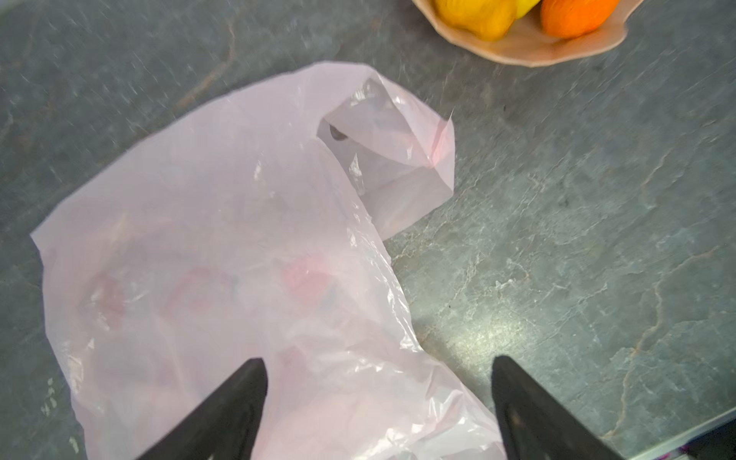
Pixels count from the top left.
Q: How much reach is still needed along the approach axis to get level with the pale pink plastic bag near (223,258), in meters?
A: Approximately 0.167 m.
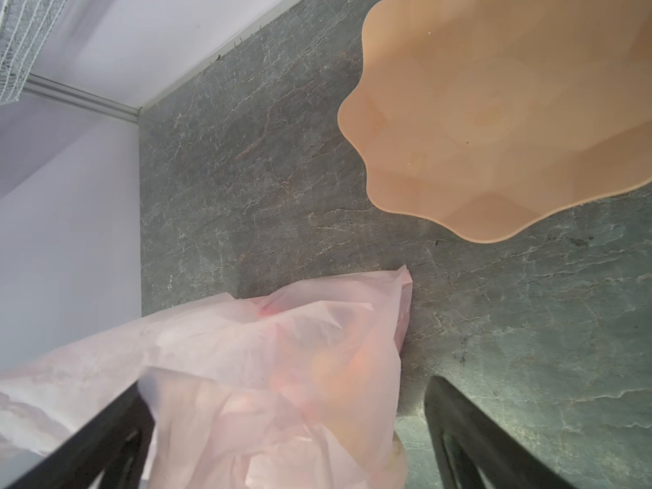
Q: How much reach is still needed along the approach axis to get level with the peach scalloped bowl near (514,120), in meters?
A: Approximately 0.214 m.
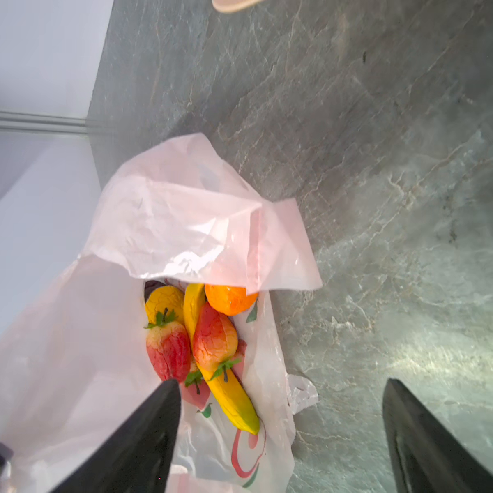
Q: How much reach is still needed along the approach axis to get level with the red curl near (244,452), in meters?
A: Approximately 0.124 m.
